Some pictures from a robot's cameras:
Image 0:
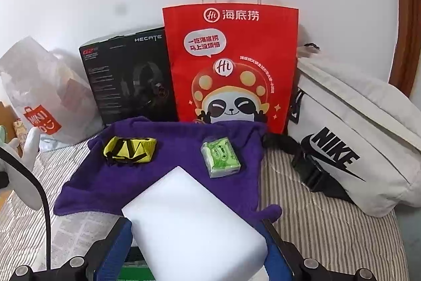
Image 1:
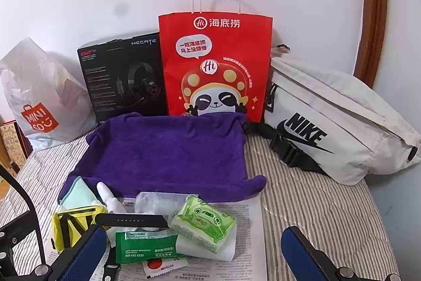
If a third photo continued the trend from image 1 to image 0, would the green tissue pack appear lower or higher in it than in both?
higher
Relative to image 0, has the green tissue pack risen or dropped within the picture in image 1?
dropped
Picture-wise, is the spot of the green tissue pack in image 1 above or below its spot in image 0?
below
